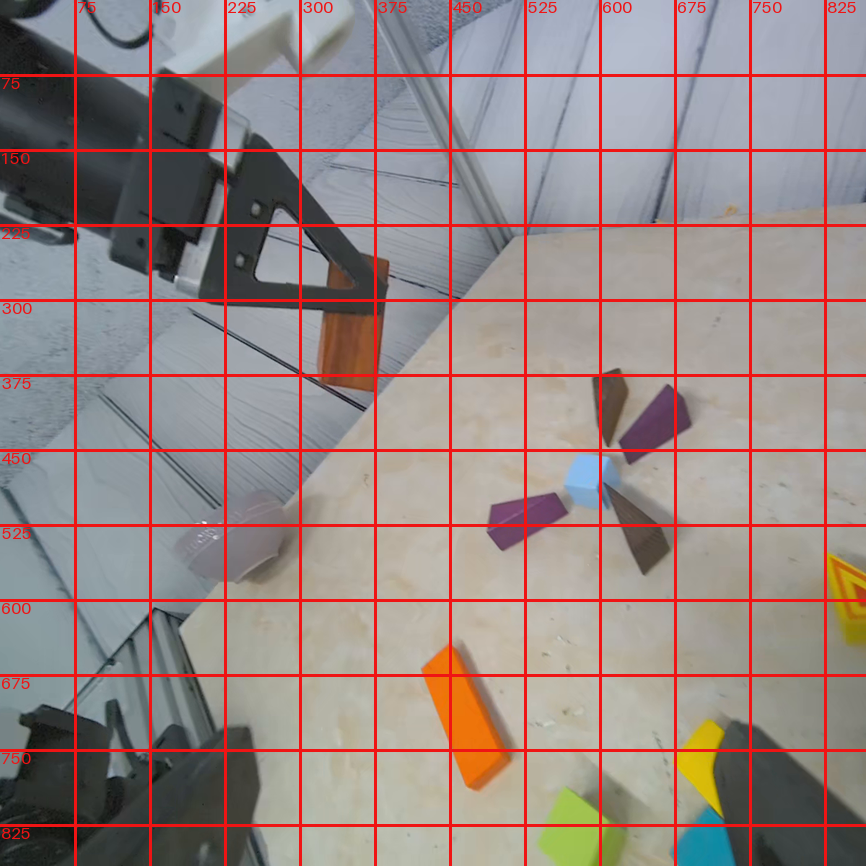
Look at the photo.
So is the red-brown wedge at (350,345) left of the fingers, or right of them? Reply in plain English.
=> Measured against the claw, the red-brown wedge at (350,345) lies left.
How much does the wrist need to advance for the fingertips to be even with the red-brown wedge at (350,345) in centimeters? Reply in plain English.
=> The forward offset of the red-brown wedge at (350,345) from the gripper's fingertips along the gripper's axis is 16.2 centimeters.
